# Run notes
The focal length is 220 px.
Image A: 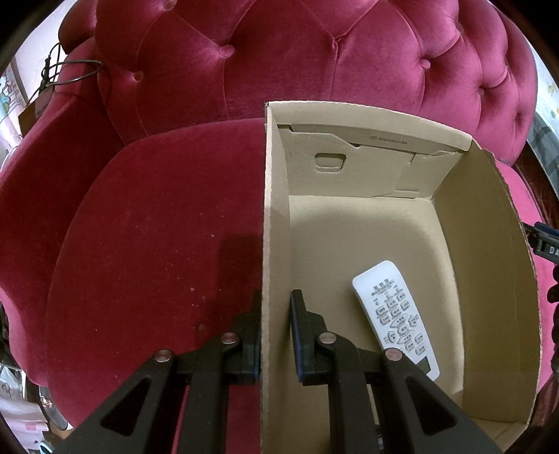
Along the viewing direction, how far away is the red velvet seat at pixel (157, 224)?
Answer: 238 millimeters
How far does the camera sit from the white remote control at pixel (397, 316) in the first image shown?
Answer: 155 millimeters
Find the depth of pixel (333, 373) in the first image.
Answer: 62 millimeters
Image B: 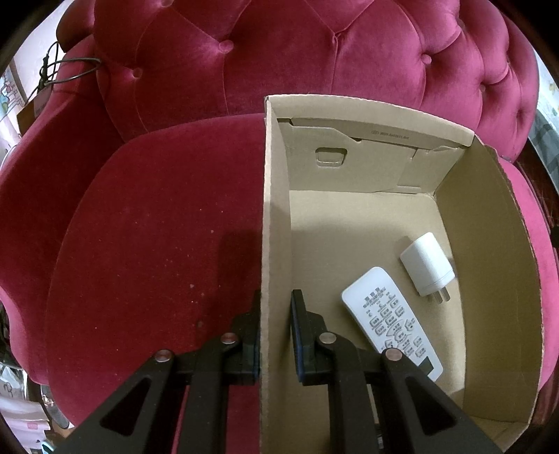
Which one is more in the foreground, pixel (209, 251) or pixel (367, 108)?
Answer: pixel (367, 108)
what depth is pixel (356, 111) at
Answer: 142 millimeters
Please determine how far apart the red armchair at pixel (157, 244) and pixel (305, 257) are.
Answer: 163 millimeters
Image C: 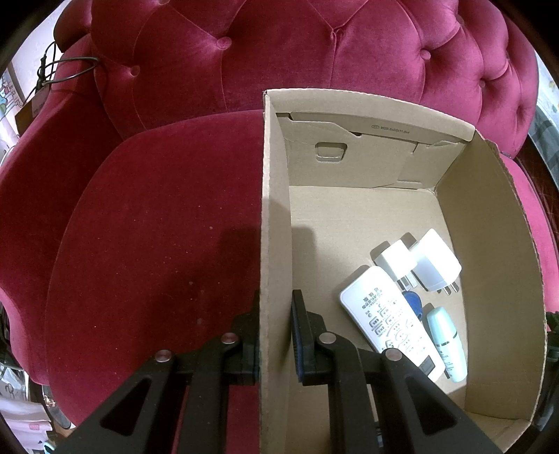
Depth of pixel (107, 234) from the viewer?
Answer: 228 millimeters
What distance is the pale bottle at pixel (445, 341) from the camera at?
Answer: 136 millimeters
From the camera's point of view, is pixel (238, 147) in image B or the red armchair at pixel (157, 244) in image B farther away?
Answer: pixel (238, 147) in image B
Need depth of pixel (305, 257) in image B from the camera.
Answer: 203 millimeters
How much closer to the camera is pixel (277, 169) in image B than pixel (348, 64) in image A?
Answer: 120 millimeters
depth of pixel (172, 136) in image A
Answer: 338 millimeters
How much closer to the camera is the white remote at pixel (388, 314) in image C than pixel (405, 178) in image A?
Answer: 54 millimeters
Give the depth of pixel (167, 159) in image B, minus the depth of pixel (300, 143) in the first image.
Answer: 115 millimeters
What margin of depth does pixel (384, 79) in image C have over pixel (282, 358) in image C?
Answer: 172 millimeters
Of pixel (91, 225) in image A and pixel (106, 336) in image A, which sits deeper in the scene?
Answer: pixel (91, 225) in image A
